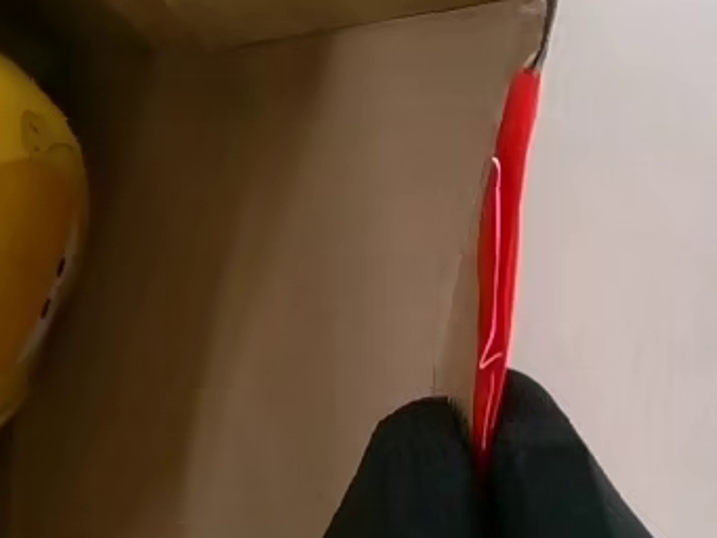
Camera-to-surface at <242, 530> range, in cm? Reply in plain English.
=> In this image, the depth of the surface at <242, 530> is roughly 14.4 centimetres.
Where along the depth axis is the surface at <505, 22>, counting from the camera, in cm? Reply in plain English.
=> Looking through the camera, the surface at <505, 22> is about 15.0 centimetres away.
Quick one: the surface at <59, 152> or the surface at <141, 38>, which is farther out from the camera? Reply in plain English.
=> In this photo, of the surface at <141, 38> and the surface at <59, 152>, the more distant one is the surface at <141, 38>.
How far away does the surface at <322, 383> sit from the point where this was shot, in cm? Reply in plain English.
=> Measured from the camera, the surface at <322, 383> is 14.5 centimetres away.
